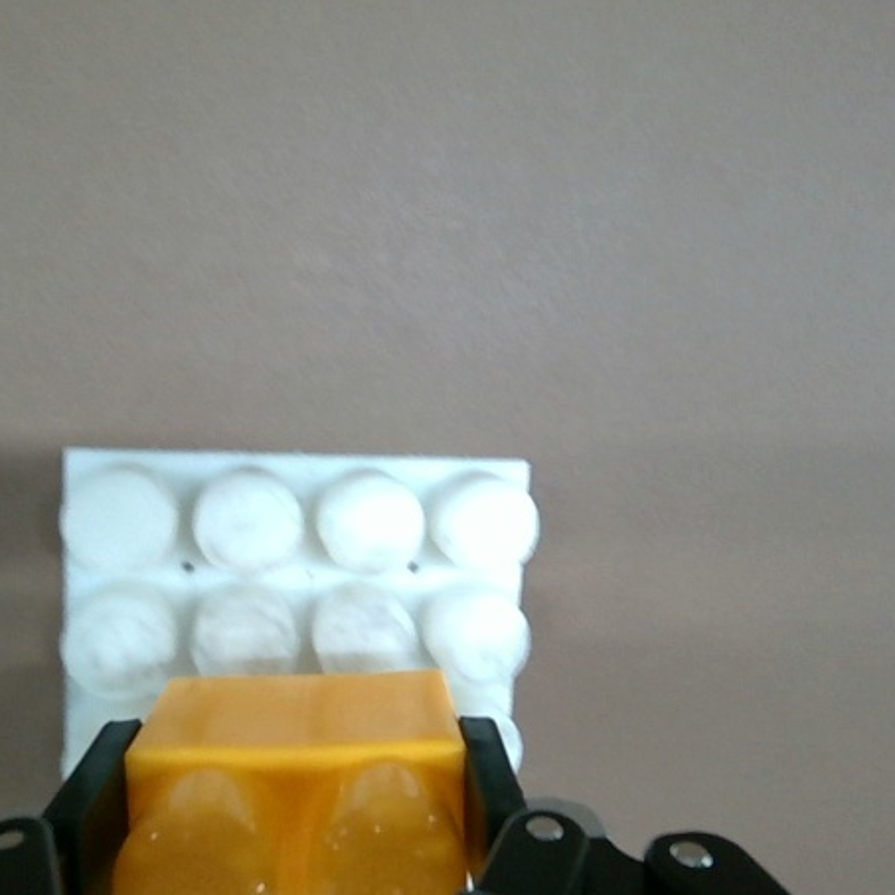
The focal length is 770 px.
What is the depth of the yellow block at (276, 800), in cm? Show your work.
Real size ≈ 5.9 cm
Edges: (129, 800), (461, 800)
Apparent size = 461 - 129 = 332 px
Distance = focal length · real size / apparent size = 770 · 5.9 / 332 = 13.7 cm
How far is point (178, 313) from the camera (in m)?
0.203
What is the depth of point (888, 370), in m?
0.238
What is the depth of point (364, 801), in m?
0.125
